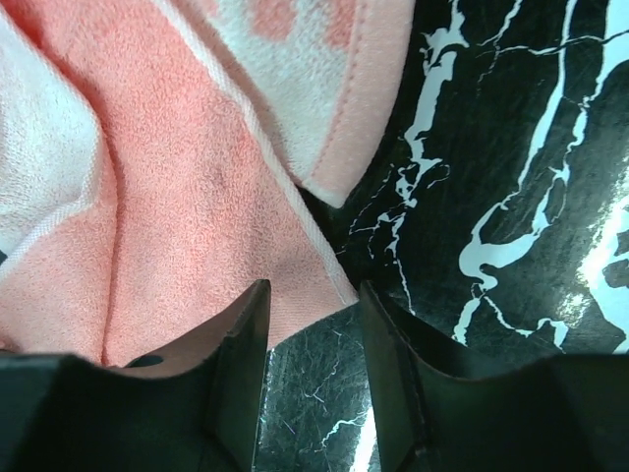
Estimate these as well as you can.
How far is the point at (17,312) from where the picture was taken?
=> 18.7 cm
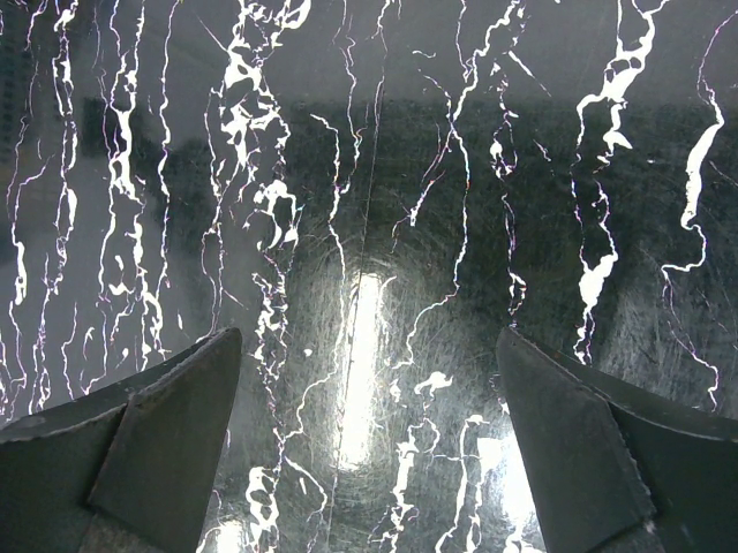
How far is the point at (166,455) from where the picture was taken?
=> 9.6 cm
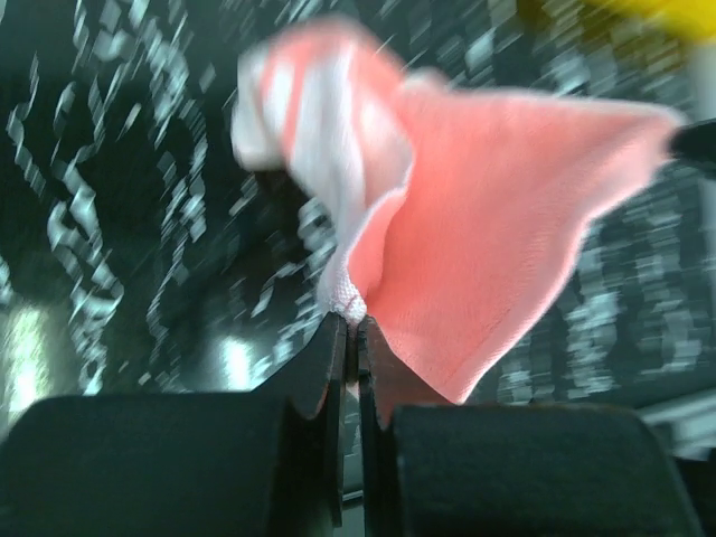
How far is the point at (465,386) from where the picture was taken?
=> 16.6 cm
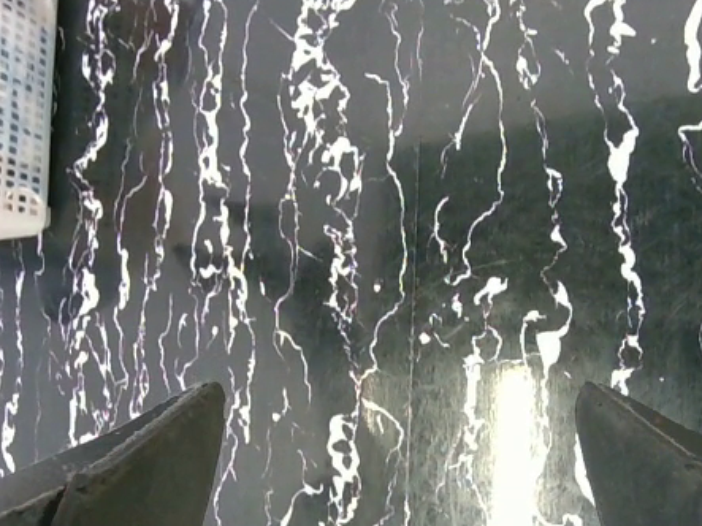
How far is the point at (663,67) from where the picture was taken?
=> 31.9 cm
